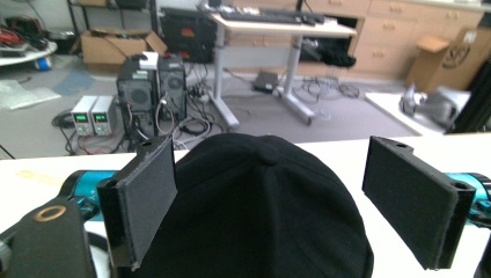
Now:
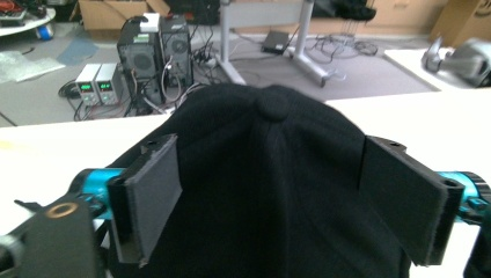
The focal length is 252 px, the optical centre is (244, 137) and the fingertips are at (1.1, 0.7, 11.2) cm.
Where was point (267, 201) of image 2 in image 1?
[263, 222]
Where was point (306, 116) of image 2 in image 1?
[291, 162]
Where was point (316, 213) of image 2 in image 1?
[298, 234]
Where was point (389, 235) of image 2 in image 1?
[356, 253]
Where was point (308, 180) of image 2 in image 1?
[293, 208]
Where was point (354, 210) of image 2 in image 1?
[328, 233]
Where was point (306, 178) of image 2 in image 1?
[292, 207]
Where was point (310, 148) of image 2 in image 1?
[295, 185]
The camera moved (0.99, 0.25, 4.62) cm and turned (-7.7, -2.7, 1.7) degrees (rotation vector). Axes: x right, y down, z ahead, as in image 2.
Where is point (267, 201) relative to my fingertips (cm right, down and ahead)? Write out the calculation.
Same point in image 1: (263, 222)
Lens distortion: small
Corrected for the turn = (263, 222) rotated by (7.7, 2.7, -1.7) degrees = (276, 185)
Parallax in y = 185 - 201 = -16 px
Pixels from centre = 185 - 137 = 48 px
Depth = (focal length * move down - pixels from centre * move ahead) / parallax = (252 * 0.25 - 48 * 4.62) / (-16) = (63 - 221.76) / (-16) = -158.76 / (-16) = 9.9 cm
Right of the camera = (x - centre x) * depth / focal length = (267 - 244) * 9.9 / 252 = 0.9 cm
Down from the camera = (y - centre y) * depth / focal length = (201 - 137) * 9.9 / 252 = 2.5 cm
Offset = (right, down, depth) - fingertips = (0.9, 2.5, 9.9) - (1.1, 0.7, 11.2) = (-0.2, 1.8, -1.3) cm
Would closing now pinch that exact spot? maybe
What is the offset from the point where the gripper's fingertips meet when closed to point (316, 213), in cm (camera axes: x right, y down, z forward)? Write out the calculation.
Same point in image 1: (298, 234)
Lens distortion: small
Corrected for the turn = (298, 234) rotated by (7.7, 2.7, -1.7) degrees = (310, 196)
Parallax in y = 196 - 213 = -17 px
Pixels from centre = 196 - 137 = 59 px
Depth = (focal length * move down - pixels from centre * move ahead) / parallax = (252 * 0.25 - 59 * 4.62) / (-17) = (63 - 272.58) / (-17) = -209.58 / (-17) = 12.3 cm
Right of the camera = (x - centre x) * depth / focal length = (316 - 244) * 12.3 / 252 = 3.5 cm
Down from the camera = (y - centre y) * depth / focal length = (213 - 137) * 12.3 / 252 = 3.7 cm
Offset = (right, down, depth) - fingertips = (3.5, 3.7, 12.3) - (1.1, 0.7, 11.2) = (2.4, 3.0, 1.1) cm
Would closing now pinch that exact spot? no
